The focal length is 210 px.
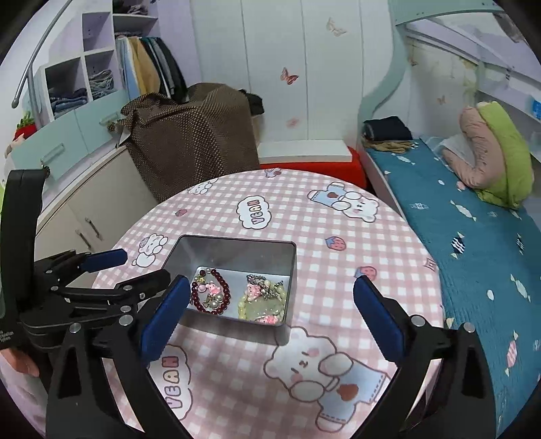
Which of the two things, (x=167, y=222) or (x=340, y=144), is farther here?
(x=340, y=144)

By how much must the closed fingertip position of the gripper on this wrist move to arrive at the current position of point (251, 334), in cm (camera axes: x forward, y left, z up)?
(5.2, 2.0, -7.6)

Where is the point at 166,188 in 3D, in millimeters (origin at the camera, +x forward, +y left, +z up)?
(983, 536, 159)

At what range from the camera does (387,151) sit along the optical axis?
1129mm

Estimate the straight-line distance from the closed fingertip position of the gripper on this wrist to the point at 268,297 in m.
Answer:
0.117

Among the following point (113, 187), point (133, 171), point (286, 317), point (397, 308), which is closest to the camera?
point (397, 308)

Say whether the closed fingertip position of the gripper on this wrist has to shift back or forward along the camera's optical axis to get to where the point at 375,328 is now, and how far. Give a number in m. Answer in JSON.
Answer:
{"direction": "back", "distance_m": 0.051}

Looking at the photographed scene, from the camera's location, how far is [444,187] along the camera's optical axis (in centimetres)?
81.5

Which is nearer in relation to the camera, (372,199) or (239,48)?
(372,199)

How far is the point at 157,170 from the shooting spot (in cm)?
91.3

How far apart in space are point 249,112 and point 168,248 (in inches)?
38.02

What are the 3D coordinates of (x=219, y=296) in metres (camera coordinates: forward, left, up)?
(0.242, 0.063, -0.096)

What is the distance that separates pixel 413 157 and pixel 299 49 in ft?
3.345

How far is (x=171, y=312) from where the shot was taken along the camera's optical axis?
8.3 cm

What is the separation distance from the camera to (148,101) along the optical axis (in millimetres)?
866

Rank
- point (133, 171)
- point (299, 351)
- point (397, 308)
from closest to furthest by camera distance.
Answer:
point (397, 308) < point (299, 351) < point (133, 171)

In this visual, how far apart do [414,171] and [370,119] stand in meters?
0.540

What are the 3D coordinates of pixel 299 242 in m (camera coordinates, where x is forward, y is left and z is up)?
(0.307, -0.043, -0.035)

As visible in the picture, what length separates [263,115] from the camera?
54.06 inches

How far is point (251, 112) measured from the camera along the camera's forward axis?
1.198 meters

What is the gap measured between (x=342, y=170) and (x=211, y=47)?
48.80 inches

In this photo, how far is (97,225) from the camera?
65.0 centimetres

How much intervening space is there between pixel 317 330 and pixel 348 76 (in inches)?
58.68

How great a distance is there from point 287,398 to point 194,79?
1633 millimetres

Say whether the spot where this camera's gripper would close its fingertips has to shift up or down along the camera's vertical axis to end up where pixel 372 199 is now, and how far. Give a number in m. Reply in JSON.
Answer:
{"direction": "up", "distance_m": 0.074}

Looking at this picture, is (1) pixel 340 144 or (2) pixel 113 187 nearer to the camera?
(2) pixel 113 187

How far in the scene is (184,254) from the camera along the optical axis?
0.249 m
